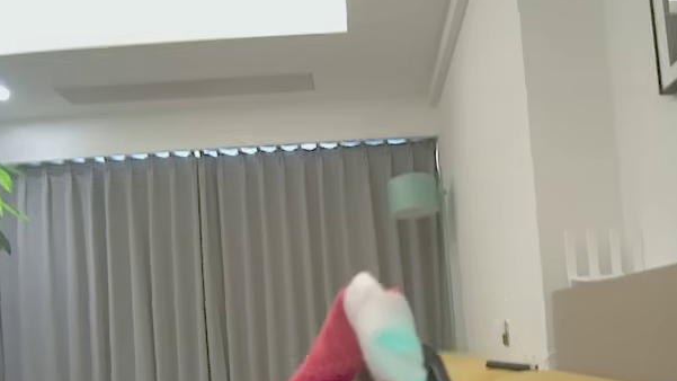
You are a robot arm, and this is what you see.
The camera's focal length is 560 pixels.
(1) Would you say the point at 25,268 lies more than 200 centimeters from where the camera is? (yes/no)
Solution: yes
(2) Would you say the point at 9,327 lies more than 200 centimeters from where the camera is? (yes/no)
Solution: yes
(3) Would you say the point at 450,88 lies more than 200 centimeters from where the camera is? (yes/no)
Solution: yes
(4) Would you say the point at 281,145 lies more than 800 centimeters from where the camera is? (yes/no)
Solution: no
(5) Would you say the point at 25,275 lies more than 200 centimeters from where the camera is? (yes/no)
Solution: yes
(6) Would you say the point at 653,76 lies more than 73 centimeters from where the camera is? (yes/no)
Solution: yes
